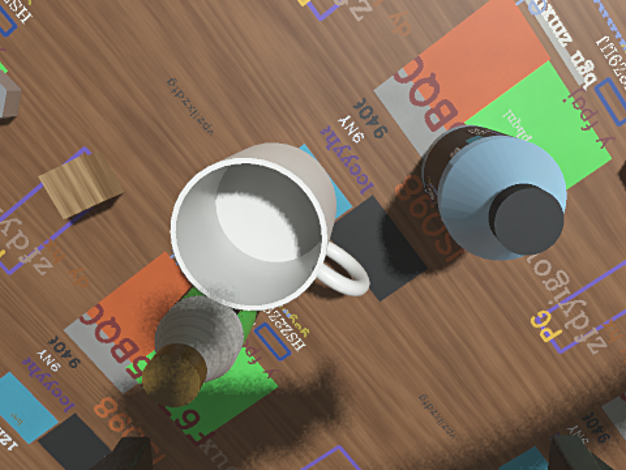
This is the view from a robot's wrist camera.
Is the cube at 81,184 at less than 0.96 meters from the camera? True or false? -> true
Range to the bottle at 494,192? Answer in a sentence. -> The range from the camera to the bottle at 494,192 is 0.255 meters.
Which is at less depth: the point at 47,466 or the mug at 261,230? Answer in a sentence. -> Looking at the point at 47,466 and the mug at 261,230, what sits nearer the lens is the mug at 261,230.
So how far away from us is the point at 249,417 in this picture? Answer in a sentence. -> The distance from the camera to the point at 249,417 comes out to 0.456 meters.
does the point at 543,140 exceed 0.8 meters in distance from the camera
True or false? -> false
